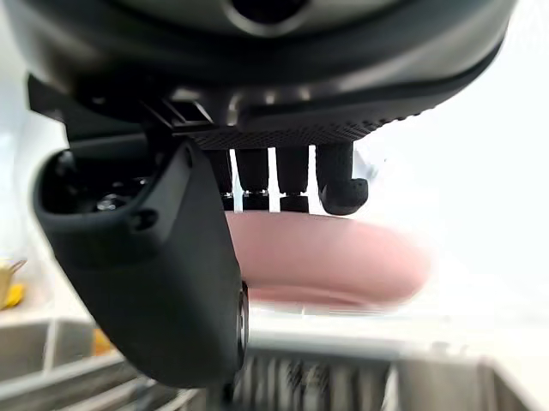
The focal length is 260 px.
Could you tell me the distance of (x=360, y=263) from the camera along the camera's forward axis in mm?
96

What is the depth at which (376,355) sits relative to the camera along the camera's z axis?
0.213 m

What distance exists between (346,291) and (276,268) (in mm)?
27

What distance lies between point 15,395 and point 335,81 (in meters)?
0.308

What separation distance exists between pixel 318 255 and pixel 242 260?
0.028 metres

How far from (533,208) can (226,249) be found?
405 millimetres

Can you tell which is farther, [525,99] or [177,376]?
[525,99]

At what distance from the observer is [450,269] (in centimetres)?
33.8

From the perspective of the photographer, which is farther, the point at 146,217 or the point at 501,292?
the point at 501,292

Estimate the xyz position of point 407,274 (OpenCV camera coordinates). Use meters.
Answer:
(0.048, 0.024, 0.098)

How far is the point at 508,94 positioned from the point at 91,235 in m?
0.474

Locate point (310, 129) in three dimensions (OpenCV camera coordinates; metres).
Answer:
(0.008, -0.022, 0.072)

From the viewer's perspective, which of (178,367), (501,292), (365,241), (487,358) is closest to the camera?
(178,367)

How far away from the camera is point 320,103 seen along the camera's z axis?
0.051 meters

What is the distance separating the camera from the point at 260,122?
2.26 inches

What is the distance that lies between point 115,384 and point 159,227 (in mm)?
306

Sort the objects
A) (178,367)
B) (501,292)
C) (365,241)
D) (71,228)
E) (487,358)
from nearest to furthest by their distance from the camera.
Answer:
(71,228), (178,367), (365,241), (487,358), (501,292)

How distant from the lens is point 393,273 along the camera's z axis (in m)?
0.098

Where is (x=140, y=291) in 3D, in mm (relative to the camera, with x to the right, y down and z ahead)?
(-27, 16, 51)

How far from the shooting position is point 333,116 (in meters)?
0.056

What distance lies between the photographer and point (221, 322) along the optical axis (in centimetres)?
6.7

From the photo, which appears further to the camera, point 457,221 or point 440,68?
point 457,221

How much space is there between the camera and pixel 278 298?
9.5cm
